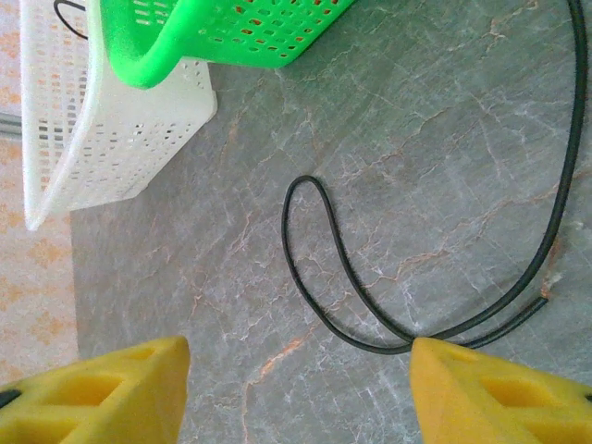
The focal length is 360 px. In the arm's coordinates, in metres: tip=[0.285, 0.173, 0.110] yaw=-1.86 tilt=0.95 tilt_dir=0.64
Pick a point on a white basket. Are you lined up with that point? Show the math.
White basket: pixel (99, 136)
Spot straight below the gripper: (462, 307)
Offset right in the image ≈ -0.188 m
Offset up in the image ≈ 0.096 m
Image right, in the arm's axes = (cos(yaw), sin(yaw)) = (cos(-1.86), sin(-1.86)) = (-0.285, -0.958)
Image up, in the arm's axes = (-sin(yaw), cos(yaw)) = (0.958, -0.285)
Move = offset right * image right + offset up * image up = -0.188 * (-0.285, -0.958) + 0.096 * (0.958, -0.285) = (0.146, 0.153) m
New position = tip + move = (0.285, 0.173) + (0.146, 0.153) = (0.431, 0.326) m
Distance to move = sqrt(0.146^2 + 0.153^2) = 0.211 m
Lined up (within 0.02 m)? 0.211 >= 0.02, so no
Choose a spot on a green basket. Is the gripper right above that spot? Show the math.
Green basket: pixel (149, 32)
Spot straight below the gripper: (462, 307)
Offset right in the image ≈ -0.142 m
Offset up in the image ≈ 0.152 m
Image right, in the arm's axes = (cos(yaw), sin(yaw)) = (cos(-1.86), sin(-1.86)) = (-0.285, -0.958)
Image up, in the arm's axes = (-sin(yaw), cos(yaw)) = (0.958, -0.285)
Move = offset right * image right + offset up * image up = -0.142 * (-0.285, -0.958) + 0.152 * (0.958, -0.285) = (0.186, 0.093) m
New position = tip + move = (0.285, 0.173) + (0.186, 0.093) = (0.471, 0.266) m
Distance to move = sqrt(0.186^2 + 0.093^2) = 0.208 m
Lined up (within 0.02 m)? 0.208 >= 0.02, so no
